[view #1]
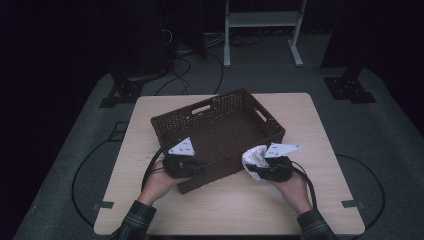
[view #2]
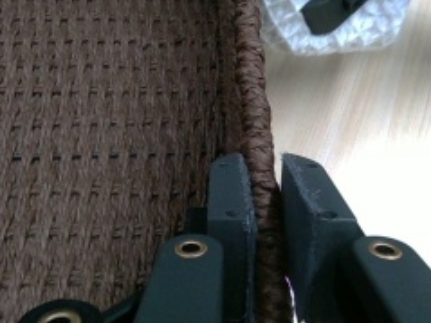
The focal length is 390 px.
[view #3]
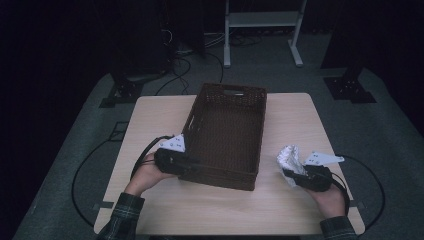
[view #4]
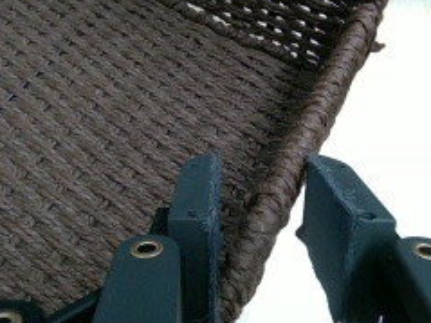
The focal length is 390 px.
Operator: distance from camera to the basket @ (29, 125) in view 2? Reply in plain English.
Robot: It's 24.6 cm away.
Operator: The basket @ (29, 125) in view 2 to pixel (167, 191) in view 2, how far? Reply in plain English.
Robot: Looks like 9.9 cm.
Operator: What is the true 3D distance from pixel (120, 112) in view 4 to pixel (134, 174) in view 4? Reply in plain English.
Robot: It's about 4.6 cm.
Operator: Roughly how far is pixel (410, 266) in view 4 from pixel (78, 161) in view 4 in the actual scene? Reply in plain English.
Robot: That's roughly 20.4 cm.
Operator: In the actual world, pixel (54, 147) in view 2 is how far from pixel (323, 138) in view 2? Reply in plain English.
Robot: I get 17.1 cm.
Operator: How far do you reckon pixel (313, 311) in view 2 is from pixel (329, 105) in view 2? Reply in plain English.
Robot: Around 21.9 cm.
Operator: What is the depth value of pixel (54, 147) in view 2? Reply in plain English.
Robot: It's roughly 23.8 cm from the lens.
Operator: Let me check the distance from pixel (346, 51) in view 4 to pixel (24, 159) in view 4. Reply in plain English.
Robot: Looks like 18.7 cm.
